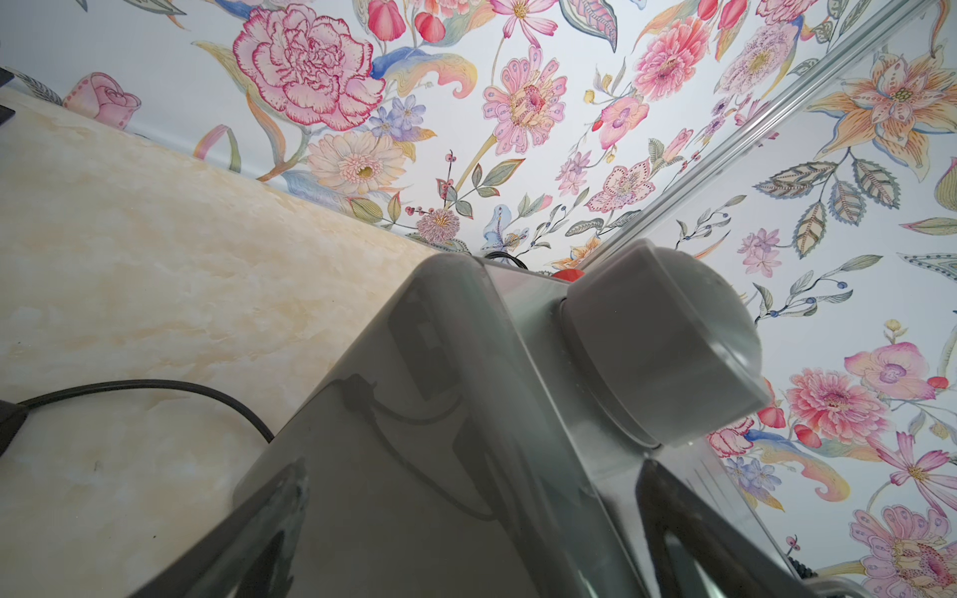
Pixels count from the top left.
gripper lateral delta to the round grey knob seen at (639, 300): Right 6.2 cm
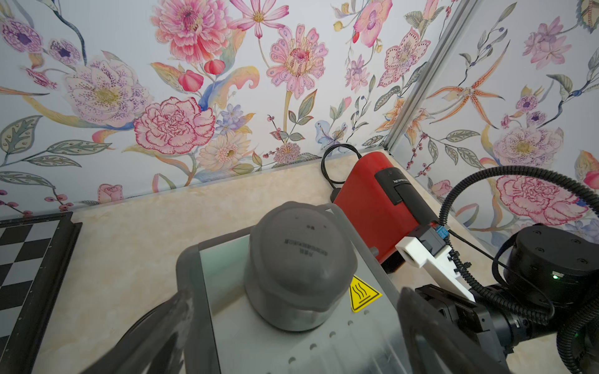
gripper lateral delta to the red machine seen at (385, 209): Right 16.0 cm
